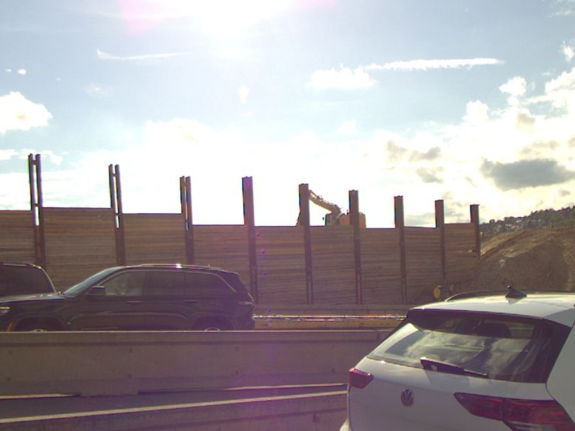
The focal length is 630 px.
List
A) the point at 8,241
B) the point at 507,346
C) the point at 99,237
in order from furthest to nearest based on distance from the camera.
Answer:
the point at 99,237 → the point at 8,241 → the point at 507,346

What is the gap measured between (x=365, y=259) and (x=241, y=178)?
7.95 m

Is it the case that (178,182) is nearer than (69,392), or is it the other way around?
(69,392)

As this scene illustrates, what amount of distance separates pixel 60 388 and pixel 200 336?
193 centimetres

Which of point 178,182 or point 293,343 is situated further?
point 178,182

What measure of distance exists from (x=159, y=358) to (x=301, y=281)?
21.6 meters

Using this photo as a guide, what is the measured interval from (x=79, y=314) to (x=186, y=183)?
1677 cm

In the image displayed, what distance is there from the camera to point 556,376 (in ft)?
9.78

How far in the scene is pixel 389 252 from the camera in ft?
109

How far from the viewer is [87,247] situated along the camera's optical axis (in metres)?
24.1

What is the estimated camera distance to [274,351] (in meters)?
9.00

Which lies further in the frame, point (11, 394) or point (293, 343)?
point (293, 343)

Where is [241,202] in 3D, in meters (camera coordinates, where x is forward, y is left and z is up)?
(28.55, 2.11, 0.54)

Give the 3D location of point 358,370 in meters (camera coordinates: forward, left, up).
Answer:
(3.16, -0.36, -0.76)

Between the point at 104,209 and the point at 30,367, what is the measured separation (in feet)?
57.6

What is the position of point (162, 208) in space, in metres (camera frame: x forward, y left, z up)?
(26.10, 5.19, 0.27)

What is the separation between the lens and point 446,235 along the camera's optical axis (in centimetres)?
3602

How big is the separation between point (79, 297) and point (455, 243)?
29080mm

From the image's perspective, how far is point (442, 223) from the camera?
118 feet

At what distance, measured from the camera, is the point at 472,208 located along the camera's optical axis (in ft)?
123

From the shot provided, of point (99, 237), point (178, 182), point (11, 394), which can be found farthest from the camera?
point (178, 182)

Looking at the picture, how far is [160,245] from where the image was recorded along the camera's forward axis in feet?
85.0

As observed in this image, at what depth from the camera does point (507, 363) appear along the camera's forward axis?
2.88 metres
